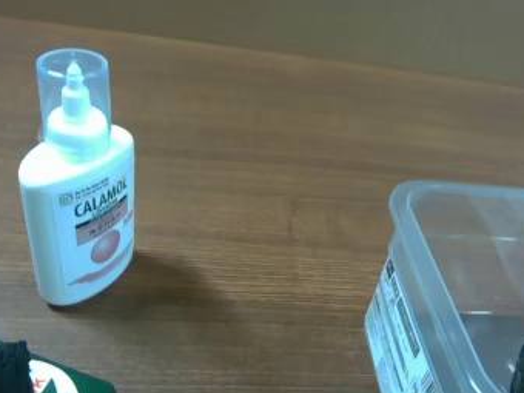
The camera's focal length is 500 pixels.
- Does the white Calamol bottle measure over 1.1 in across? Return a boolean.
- True
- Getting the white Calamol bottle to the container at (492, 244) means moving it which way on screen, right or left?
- Right.
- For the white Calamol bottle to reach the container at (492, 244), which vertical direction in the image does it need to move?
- Down.
